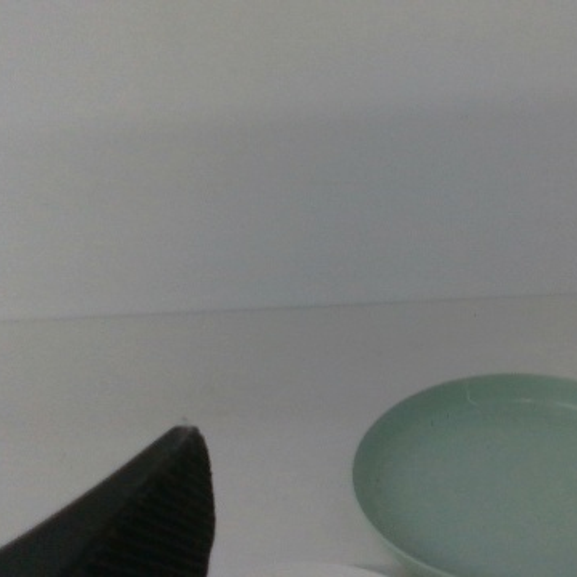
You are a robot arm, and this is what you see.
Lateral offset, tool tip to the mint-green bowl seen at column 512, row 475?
right 61 mm
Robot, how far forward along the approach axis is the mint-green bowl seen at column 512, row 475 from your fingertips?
256 mm
